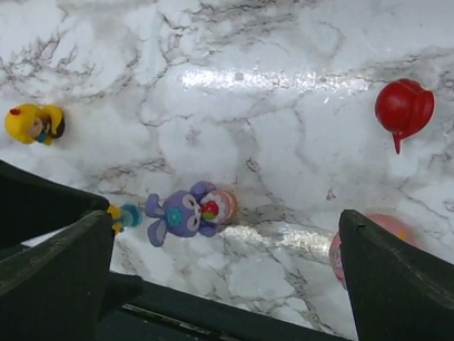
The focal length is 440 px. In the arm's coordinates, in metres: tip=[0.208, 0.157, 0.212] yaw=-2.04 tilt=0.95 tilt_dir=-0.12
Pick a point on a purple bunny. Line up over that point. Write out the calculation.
Purple bunny: pixel (180, 217)
Going straight down, the gripper lands at: (349, 187)
Offset right in the image ≈ -0.116 m
Offset up in the image ≈ -0.022 m
Image right, in the arm's axes = (cos(yaw), sin(yaw)) = (cos(-2.04), sin(-2.04)) = (-0.452, -0.892)
Image up, in the arm's axes = (-sin(yaw), cos(yaw)) = (0.892, -0.452)
Move = offset right × image right + offset up × image up = -0.116 × (-0.452, -0.892) + (-0.022) × (0.892, -0.452) = (0.033, 0.113) m
Goal = tip + move = (0.208, 0.157) + (0.033, 0.113) = (0.241, 0.270) m
Distance to move = √(0.033² + 0.113²) = 0.118 m
Already lined up (within 0.02 m)? 0.118 ≥ 0.02, so no
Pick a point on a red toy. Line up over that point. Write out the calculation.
Red toy: pixel (403, 105)
Going straight down, the gripper lands at: (349, 187)
Offset right in the image ≈ 0.044 m
Offset up in the image ≈ 0.053 m
Image right, in the arm's axes = (cos(yaw), sin(yaw)) = (cos(-2.04), sin(-2.04)) = (-0.452, -0.892)
Image up, in the arm's axes = (-sin(yaw), cos(yaw)) = (0.892, -0.452)
Move = offset right × image right + offset up × image up = 0.044 × (-0.452, -0.892) + 0.053 × (0.892, -0.452) = (0.027, -0.063) m
Goal = tip + move = (0.208, 0.157) + (0.027, -0.063) = (0.235, 0.094) m
Distance to move = √(0.027² + (-0.063)²) = 0.069 m
Already lined up (within 0.02 m)? 0.069 ≥ 0.02, so no
